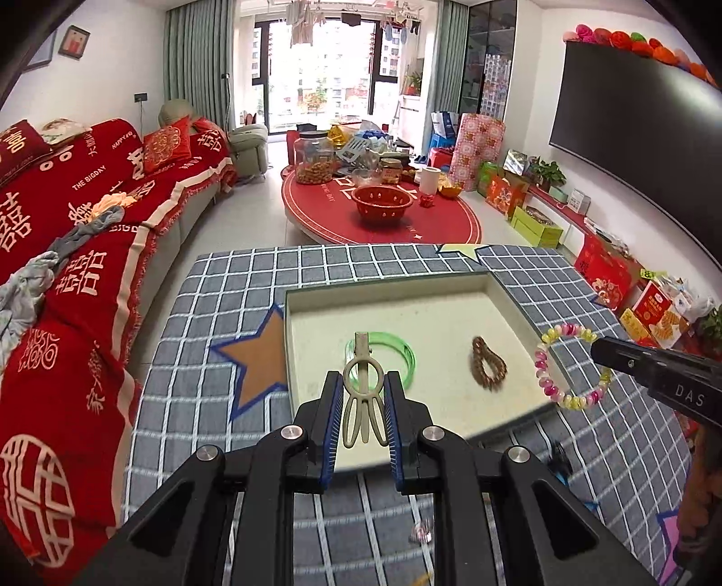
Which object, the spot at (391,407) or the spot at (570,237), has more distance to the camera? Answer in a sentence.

Measured from the camera, the farther of the spot at (391,407) and the spot at (570,237) is the spot at (570,237).

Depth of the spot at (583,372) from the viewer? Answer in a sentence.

The depth of the spot at (583,372) is 28.5 centimeters.

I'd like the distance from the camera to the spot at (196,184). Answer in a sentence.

The camera depth at the spot at (196,184) is 123.5 centimeters.

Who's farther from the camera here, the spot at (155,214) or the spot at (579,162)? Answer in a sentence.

Of the spot at (155,214) and the spot at (579,162), the more distant from the viewpoint is the spot at (579,162).

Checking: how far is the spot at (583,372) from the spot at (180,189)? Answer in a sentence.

A straight line from the spot at (583,372) to the spot at (180,189) would be 159.5 centimeters long.

